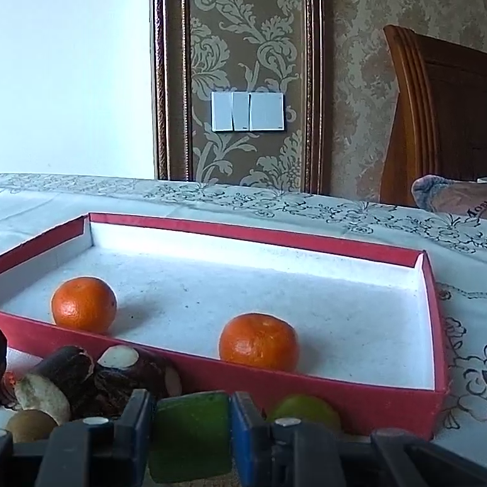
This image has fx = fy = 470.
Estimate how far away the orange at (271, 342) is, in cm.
25.6
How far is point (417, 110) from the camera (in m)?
1.052
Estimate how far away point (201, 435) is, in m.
0.130
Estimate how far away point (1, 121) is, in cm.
93.8
